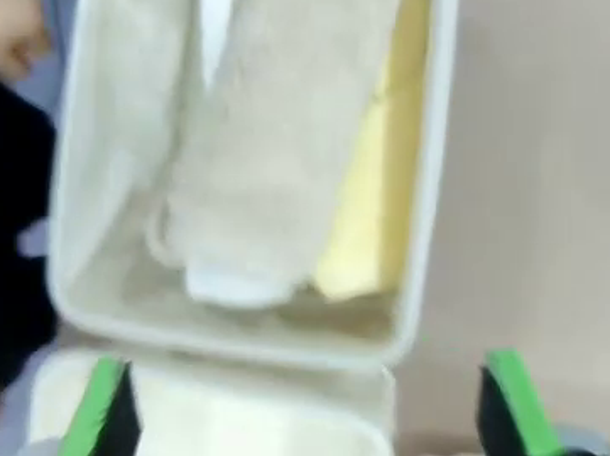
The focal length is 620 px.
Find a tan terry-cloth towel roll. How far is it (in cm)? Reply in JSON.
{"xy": [264, 151], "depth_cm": 29.9}
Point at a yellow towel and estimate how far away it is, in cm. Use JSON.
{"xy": [362, 260], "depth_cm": 36.4}
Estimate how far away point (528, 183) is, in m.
0.436
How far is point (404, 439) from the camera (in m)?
0.443
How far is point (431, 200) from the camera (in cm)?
32.8
